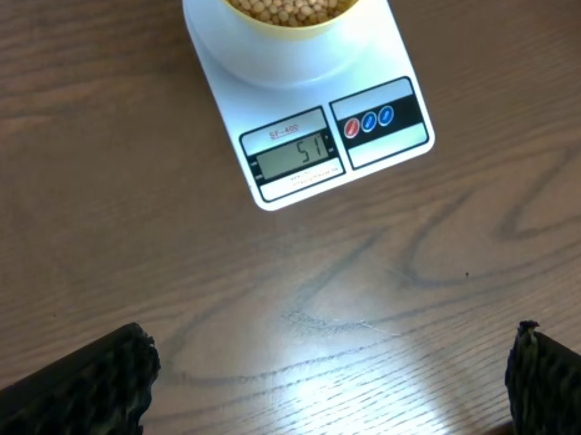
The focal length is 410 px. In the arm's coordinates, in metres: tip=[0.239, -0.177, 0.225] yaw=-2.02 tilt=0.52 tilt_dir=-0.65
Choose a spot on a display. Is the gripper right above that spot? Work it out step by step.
Display: pixel (303, 150)
Where the gripper would land: (300, 267)
Offset right in the image: about 0.001 m
Offset up in the image: about 0.092 m
Image right, in the arm's axes = (cos(yaw), sin(yaw)) = (cos(-2.02), sin(-2.02)) = (-0.434, -0.901)
Image up, in the arm's axes = (-sin(yaw), cos(yaw)) = (0.901, -0.434)
Move = offset right * image right + offset up * image up = 0.001 * (-0.434, -0.901) + 0.092 * (0.901, -0.434) = (0.082, -0.041) m
Goal = tip + move = (0.239, -0.177) + (0.082, -0.041) = (0.321, -0.218) m
Distance to move = sqrt(0.082^2 + (-0.041)^2) = 0.092 m
Lined up (within 0.02 m)? 0.092 >= 0.02, so no
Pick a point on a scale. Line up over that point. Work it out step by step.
Scale: pixel (317, 96)
Where the gripper would land: (300, 267)
Offset right in the image: about 0.011 m
Offset up in the image: about 0.132 m
Image right, in the arm's axes = (cos(yaw), sin(yaw)) = (cos(-2.02), sin(-2.02)) = (-0.434, -0.901)
Image up, in the arm's axes = (-sin(yaw), cos(yaw)) = (0.901, -0.434)
Move = offset right * image right + offset up * image up = 0.011 * (-0.434, -0.901) + 0.132 * (0.901, -0.434) = (0.114, -0.067) m
Goal = tip + move = (0.239, -0.177) + (0.114, -0.067) = (0.353, -0.244) m
Distance to move = sqrt(0.114^2 + (-0.067)^2) = 0.132 m
Lined up to begin with (within 0.02 m)? 0.132 >= 0.02, so no
